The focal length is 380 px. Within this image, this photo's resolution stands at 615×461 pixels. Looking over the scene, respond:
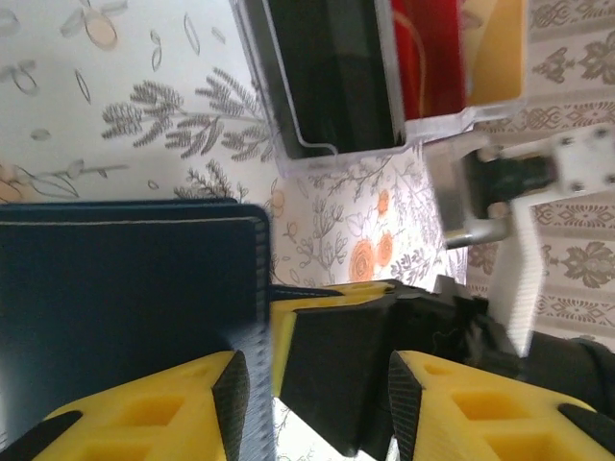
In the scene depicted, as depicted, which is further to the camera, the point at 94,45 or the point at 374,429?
the point at 374,429

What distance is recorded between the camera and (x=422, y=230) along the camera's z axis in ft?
1.243

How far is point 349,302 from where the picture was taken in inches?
5.88

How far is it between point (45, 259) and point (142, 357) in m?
0.041

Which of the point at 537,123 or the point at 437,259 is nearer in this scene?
the point at 437,259

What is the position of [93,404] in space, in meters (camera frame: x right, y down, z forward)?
(-0.038, 0.031, 0.065)

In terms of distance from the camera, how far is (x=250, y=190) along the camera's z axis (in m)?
0.172

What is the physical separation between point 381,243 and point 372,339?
0.170 metres

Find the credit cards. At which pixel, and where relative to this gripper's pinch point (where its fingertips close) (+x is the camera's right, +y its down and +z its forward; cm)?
(427,58), offset (5.0, -11.1, 7.2)

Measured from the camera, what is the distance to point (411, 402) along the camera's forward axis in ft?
0.244

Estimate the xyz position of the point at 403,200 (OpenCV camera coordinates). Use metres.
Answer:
(0.081, -0.027, 0.330)

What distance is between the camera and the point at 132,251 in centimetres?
11.0

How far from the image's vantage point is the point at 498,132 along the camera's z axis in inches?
22.81

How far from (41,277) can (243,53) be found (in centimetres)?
11.7

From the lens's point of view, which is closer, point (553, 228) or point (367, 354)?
point (367, 354)

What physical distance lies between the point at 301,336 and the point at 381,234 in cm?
16.9

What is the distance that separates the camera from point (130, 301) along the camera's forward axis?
4.40 inches

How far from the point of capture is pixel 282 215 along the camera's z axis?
7.55 inches
